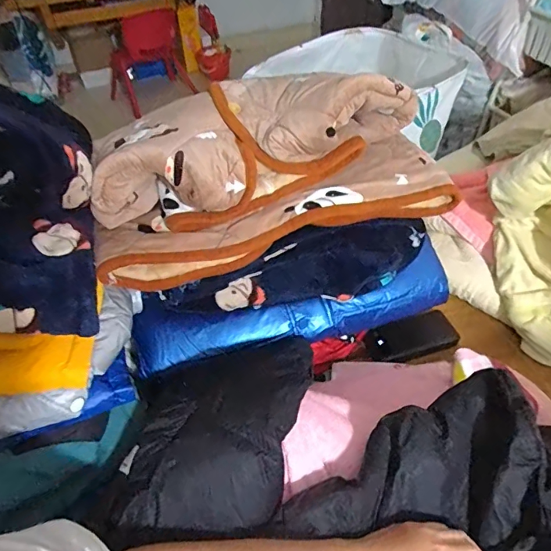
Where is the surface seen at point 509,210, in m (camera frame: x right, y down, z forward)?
(0.418, -0.116, 0.793)

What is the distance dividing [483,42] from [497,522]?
137.6 cm

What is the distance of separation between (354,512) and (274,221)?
32.9 centimetres

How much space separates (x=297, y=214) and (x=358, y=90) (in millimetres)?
152

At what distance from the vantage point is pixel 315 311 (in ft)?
2.078

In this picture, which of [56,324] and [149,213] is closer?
[56,324]

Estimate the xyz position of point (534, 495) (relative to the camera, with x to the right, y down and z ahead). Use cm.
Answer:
(27.2, 23.1, 46.5)

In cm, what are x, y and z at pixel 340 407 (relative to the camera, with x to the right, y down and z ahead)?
(8.3, 16.8, 56.6)

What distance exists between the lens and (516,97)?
1.363m

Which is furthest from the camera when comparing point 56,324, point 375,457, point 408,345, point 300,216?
point 408,345

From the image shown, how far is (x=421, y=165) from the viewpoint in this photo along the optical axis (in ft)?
2.009

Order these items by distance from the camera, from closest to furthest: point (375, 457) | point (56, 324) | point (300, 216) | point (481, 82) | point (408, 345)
point (56, 324) < point (375, 457) < point (300, 216) < point (408, 345) < point (481, 82)

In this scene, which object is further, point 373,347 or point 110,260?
point 373,347

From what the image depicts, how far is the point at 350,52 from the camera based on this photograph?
4.242ft

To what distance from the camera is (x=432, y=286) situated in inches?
27.16

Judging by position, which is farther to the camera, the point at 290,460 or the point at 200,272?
the point at 200,272

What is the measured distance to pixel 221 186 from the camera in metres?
0.504

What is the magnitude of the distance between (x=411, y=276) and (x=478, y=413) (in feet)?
0.721

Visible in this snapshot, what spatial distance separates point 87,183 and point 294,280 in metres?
0.289

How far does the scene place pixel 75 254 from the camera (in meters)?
0.448

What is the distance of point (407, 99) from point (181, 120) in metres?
0.266

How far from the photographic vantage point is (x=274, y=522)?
1.480 feet

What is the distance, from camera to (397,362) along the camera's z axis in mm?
754
